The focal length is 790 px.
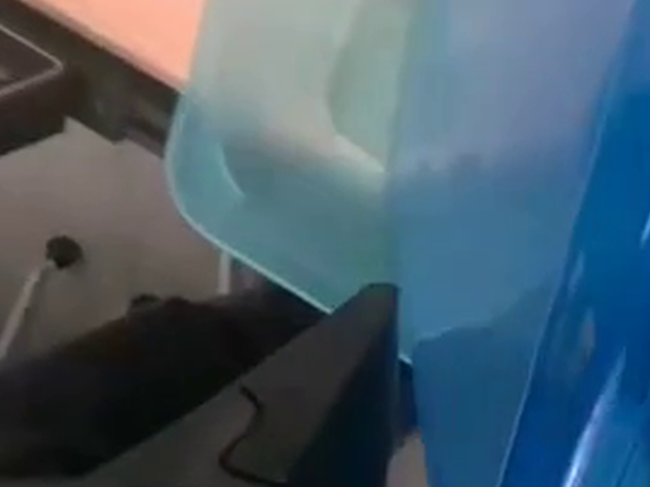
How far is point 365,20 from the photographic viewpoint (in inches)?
9.95

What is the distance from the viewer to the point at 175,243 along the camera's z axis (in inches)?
61.27

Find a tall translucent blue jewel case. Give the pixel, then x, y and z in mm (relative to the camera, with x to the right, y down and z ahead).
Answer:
(646, 158), at (28, -7, 66)

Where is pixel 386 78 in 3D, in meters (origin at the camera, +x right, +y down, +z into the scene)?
(0.021, -0.055, 0.259)

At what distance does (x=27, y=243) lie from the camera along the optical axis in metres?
1.788

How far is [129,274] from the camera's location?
5.457 ft

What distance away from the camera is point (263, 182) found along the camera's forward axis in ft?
0.956

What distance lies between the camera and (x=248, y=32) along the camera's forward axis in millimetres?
276

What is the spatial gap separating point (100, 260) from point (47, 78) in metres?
1.433

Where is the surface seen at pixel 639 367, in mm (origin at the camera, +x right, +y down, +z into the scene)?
(30, 12, 72)

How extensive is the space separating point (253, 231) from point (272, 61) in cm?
6.2

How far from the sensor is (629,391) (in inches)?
2.88

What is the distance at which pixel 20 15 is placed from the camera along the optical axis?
1.071 feet

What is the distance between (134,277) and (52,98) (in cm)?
138.6

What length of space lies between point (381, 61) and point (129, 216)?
1382mm
